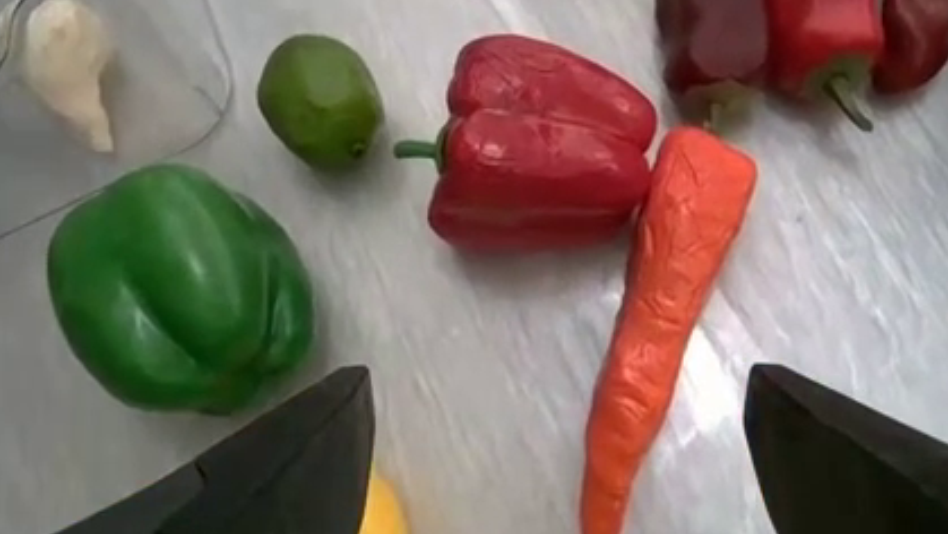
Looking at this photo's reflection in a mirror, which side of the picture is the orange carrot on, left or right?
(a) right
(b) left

(b) left

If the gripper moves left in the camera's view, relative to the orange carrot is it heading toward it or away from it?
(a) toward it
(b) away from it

(b) away from it

